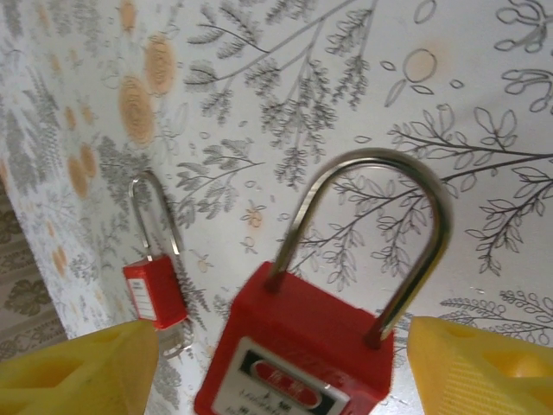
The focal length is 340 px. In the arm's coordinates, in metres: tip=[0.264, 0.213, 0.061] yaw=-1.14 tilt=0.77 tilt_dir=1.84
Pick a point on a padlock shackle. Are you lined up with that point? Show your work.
Padlock shackle: pixel (147, 175)
Going straight down, the gripper lands at: (283, 335)
Offset right in the image ≈ -0.155 m
Offset up in the image ≈ 0.015 m
Image right, in the arm's axes = (cos(yaw), sin(yaw)) = (cos(-1.14), sin(-1.14)) = (0.418, -0.909)
Image up, in the arm's axes = (-sin(yaw), cos(yaw)) = (0.909, 0.418)
Move = offset right × image right + offset up × image up = -0.155 × (0.418, -0.909) + 0.015 × (0.909, 0.418) = (-0.051, 0.147) m
Target = tip + move = (0.264, 0.213) + (-0.051, 0.147) = (0.213, 0.360) m
Length of the move = √((-0.051)² + 0.147²) = 0.156 m
Lined up (within 0.02 m)? 0.156 ≥ 0.02, so no
